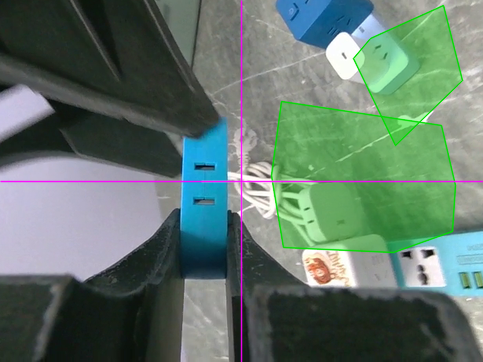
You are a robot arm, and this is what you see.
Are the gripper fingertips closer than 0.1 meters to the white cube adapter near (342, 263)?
No
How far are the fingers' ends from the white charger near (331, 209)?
Approx. 0.215 meters
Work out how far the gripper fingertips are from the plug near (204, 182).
Approx. 0.032 meters
